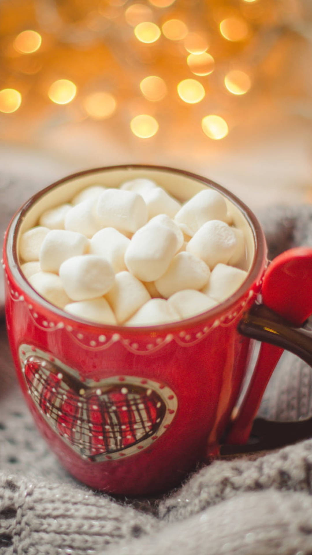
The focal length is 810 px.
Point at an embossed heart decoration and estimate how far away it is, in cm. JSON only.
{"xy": [97, 407], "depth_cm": 27.2}
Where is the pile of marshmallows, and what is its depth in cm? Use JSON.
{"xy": [134, 255], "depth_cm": 27.3}
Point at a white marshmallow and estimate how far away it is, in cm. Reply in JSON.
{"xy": [151, 252], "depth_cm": 27.0}
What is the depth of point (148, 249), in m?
0.270
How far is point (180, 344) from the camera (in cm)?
26.1
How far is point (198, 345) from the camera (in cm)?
26.4
